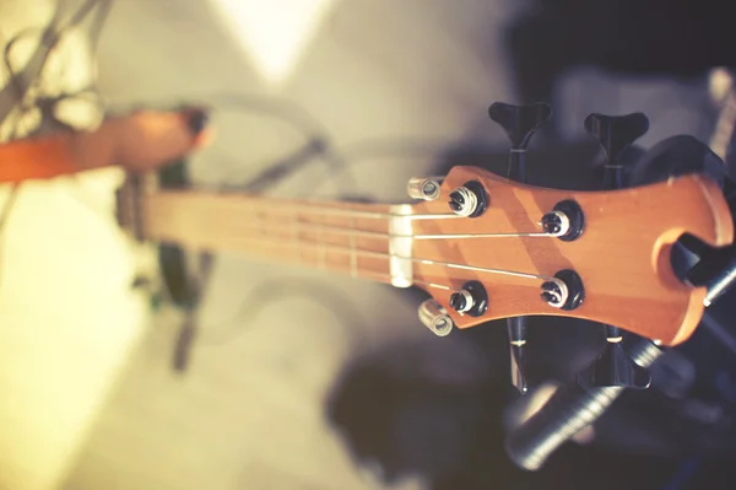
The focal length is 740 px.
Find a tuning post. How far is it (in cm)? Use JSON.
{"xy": [563, 290], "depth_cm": 36.8}
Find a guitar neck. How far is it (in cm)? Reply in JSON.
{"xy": [277, 230], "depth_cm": 54.1}
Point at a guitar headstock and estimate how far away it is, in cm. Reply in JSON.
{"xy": [562, 251], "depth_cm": 37.8}
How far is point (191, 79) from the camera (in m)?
0.704
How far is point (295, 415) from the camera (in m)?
0.735
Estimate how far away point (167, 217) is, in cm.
62.0
